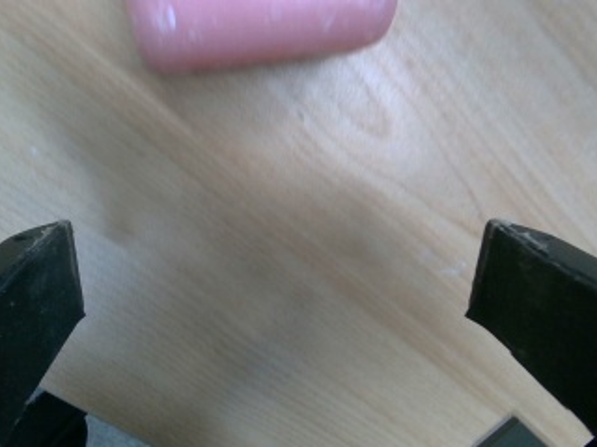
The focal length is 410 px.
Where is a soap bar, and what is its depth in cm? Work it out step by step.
Pixel: (260, 28)
Edges: (135, 36), (383, 36)
Span in pixels = 383 - 135 = 248 px
Actual span ~ 4.8 cm
Distance = focal length * actual span / span in pixels = 410 * 4.8 / 248 = 7.9 cm
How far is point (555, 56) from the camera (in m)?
0.11
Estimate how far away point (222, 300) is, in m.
0.12
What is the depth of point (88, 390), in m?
0.12
